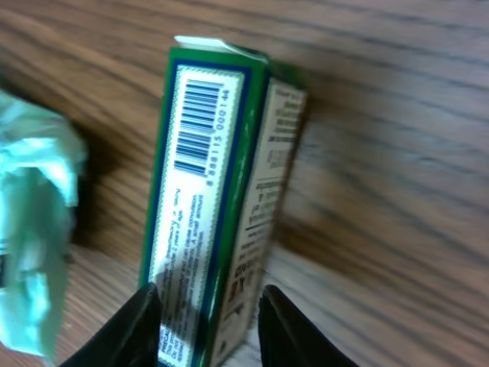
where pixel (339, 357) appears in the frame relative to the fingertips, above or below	below
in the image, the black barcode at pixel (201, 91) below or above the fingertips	above
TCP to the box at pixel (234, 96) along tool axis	0.9 centimetres
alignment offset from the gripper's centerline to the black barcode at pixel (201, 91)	left 0.2 centimetres, up 5.6 centimetres
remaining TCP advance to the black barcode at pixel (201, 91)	1.2 centimetres
